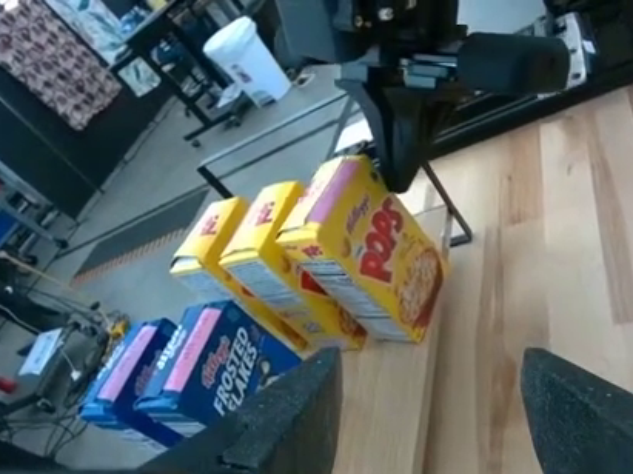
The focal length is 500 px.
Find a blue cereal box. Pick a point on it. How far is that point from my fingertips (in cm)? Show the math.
Where the fingertips would meet: at (434, 369), depth ≈ 11.0 cm
Blue cereal box: at (224, 359), depth ≈ 29.4 cm
Ahead = object depth − fingertip depth = 29.4 − 11.0 = 18.4 cm
Right of the fingertips ≈ -10.7 cm
Down from the fingertips ≈ 2.7 cm
Total distance = √(ahead² + right² + down²) = √(18.4² + (-10.7)² + 2.7²) = 21.5 cm
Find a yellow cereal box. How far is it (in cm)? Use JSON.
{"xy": [257, 263], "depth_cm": 32.9}
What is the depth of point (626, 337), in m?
0.33
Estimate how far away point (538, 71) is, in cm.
24.3
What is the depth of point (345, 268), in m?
0.31
